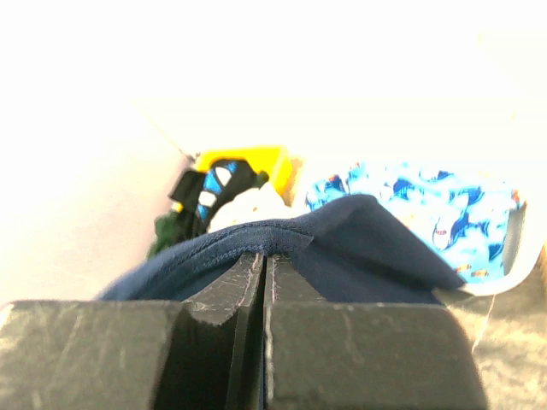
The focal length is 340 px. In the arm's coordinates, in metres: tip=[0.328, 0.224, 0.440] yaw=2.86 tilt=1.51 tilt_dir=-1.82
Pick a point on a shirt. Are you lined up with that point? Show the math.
Shirt: at (342, 248)
Spot straight below the gripper: (409, 370)
Offset right in the picture ≈ 0.022 m (as if seen from straight overhead; perspective puts the point's pixel left of the landing spot)
Offset up in the picture ≈ 0.010 m
Picture right, in the arm's axes = (cos(yaw), sin(yaw)) = (cos(2.86), sin(2.86)) = (-0.961, 0.278)
Picture up, in the arm's axes = (-sin(yaw), cos(yaw)) = (-0.278, -0.961)
Move = offset right · picture right + offset up · picture up = 0.022 · (-0.961, 0.278) + 0.010 · (-0.278, -0.961) = (-0.024, -0.003) m
Goal = tip + move = (0.328, 0.224) + (-0.024, -0.003) = (0.304, 0.221) m
Distance to move = √((-0.024)² + (-0.003)²) = 0.024 m
Lined up (within 0.02 m)? 0.024 ≥ 0.02, so no
